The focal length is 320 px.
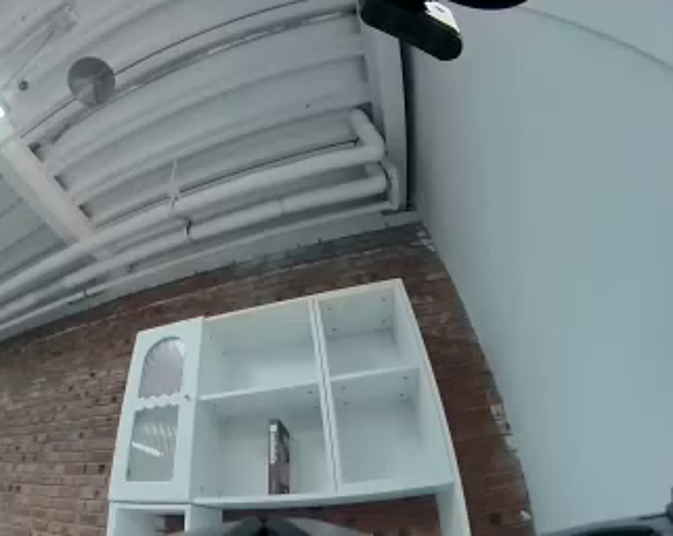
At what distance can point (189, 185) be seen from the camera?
5.502 ft

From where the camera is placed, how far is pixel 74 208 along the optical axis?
156.1 cm

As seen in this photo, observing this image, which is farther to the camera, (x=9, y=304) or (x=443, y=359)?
(x=9, y=304)

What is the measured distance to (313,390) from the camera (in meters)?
0.881

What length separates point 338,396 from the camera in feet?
3.033

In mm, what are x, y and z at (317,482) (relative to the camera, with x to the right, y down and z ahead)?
(-32, 659, 838)

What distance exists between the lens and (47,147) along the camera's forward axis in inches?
52.89

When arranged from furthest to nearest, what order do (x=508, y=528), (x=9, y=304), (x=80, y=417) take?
(x=9, y=304)
(x=80, y=417)
(x=508, y=528)

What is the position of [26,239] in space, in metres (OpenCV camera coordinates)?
(-2.090, -0.359, 1.612)

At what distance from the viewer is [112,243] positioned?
4.697 ft

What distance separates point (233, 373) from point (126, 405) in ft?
1.420

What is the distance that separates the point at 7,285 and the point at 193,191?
1389mm

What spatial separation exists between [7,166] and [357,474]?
84.95 inches

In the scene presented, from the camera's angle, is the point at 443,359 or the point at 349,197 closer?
the point at 443,359

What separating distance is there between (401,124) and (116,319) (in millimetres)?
1852

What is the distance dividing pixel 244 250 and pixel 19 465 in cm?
179.5

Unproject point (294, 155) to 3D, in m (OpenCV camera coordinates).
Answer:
(-0.207, -0.610, 1.747)

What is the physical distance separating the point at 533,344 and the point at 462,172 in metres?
0.638

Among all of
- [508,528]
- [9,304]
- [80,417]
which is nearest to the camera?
[508,528]

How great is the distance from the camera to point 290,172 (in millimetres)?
1403

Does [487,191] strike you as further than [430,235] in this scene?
No

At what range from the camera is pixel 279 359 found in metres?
1.171

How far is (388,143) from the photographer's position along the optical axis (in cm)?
158.8
